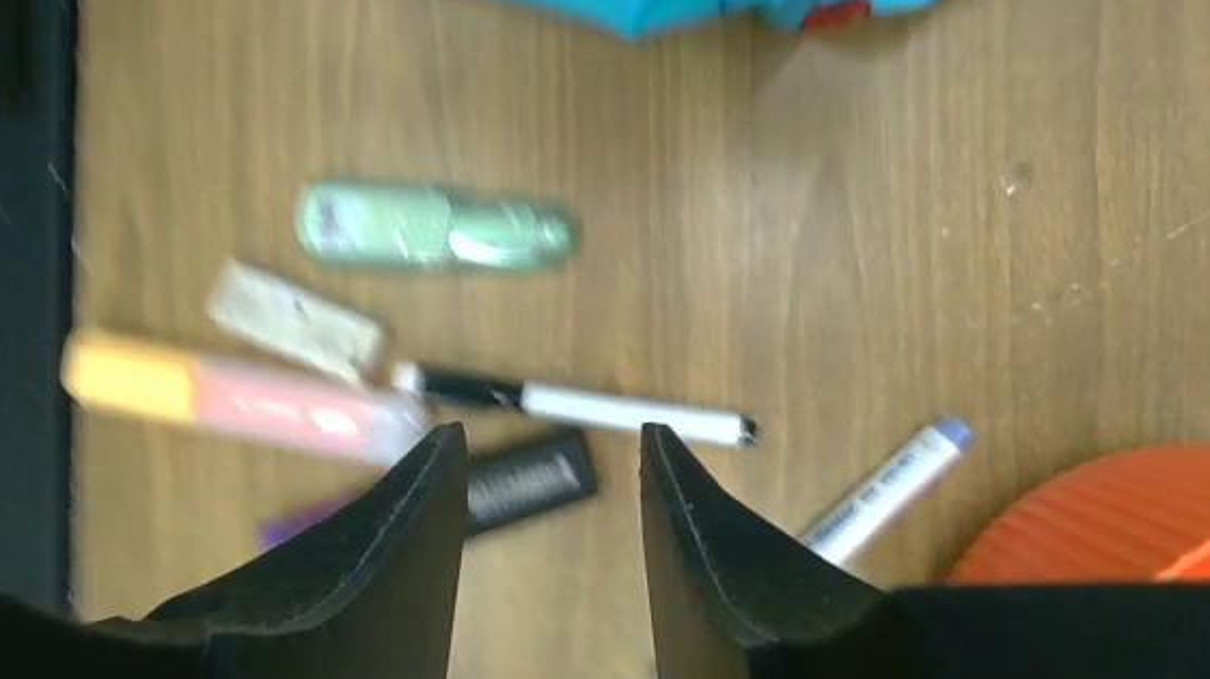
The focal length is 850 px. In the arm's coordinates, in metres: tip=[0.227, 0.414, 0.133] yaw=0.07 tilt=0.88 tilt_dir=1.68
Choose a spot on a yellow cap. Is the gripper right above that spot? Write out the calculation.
Yellow cap: at (141, 380)
Where the gripper would land: (584, 398)
Gap right in the image ≈ -0.139 m
Gap up in the image ≈ 0.008 m
Image right, in the arm's axes = (cos(yaw), sin(yaw)) = (cos(0.07), sin(0.07)) = (0.998, 0.070)
Image up, in the arm's axes = (-sin(yaw), cos(yaw)) = (-0.070, 0.998)
Move = gap right · image right + gap up · image up = -0.139 · (0.998, 0.070) + 0.008 · (-0.070, 0.998) = (-0.139, -0.002) m
Goal = tip + move = (0.227, 0.414) + (-0.139, -0.002) = (0.088, 0.412) m
Length of the move = √((-0.139)² + (-0.002)²) = 0.139 m
Lined up (within 0.02 m)? 0.139 ≥ 0.02, so no
